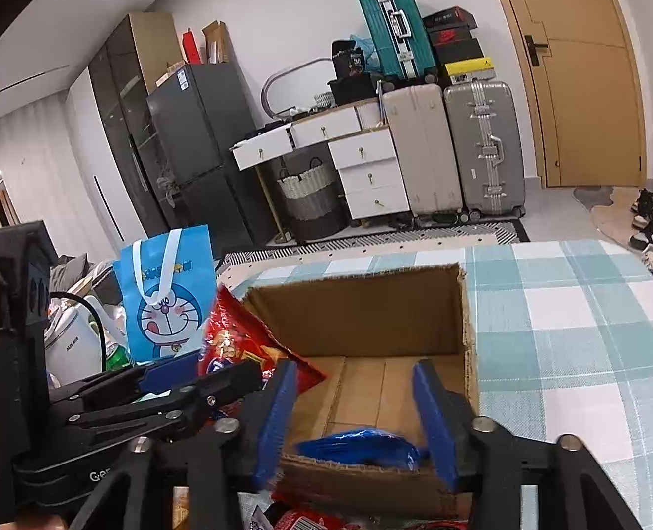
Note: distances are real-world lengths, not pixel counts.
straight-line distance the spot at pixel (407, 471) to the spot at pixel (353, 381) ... 0.18 m
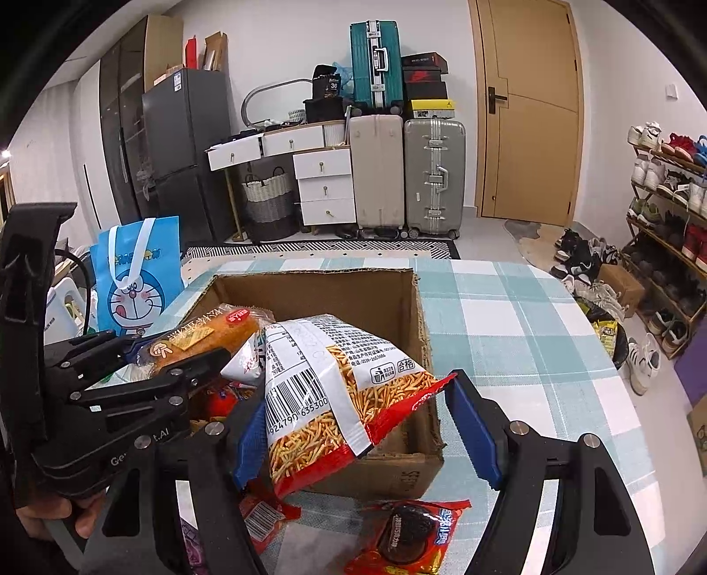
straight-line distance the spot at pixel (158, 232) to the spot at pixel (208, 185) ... 1.68 m
